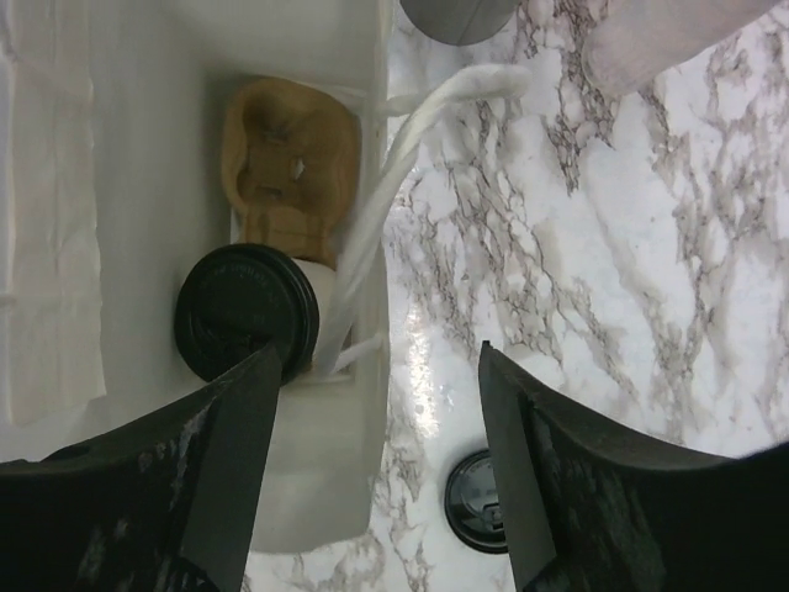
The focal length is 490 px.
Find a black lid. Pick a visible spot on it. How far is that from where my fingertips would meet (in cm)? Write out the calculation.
Where the fingertips would meet: pixel (378, 362), depth: about 14.9 cm
Black lid: pixel (472, 508), depth: about 43.6 cm
Ahead = object depth - fingertip depth = 43.6 - 14.9 = 28.7 cm
Right of the fingertips: about 7.4 cm
Down from the fingertips: about 17.1 cm
Total distance = sqrt(ahead^2 + right^2 + down^2) = sqrt(28.7^2 + 7.4^2 + 17.1^2) = 34.2 cm
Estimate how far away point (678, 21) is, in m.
0.307
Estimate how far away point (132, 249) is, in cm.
22.8
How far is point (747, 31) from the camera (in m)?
0.430
